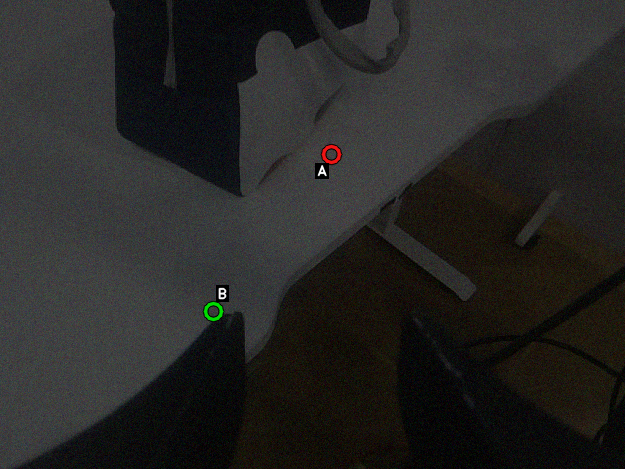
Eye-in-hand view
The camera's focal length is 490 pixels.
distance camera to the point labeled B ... 37.5 centimetres
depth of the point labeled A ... 48.1 centimetres
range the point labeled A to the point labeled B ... 19.7 centimetres
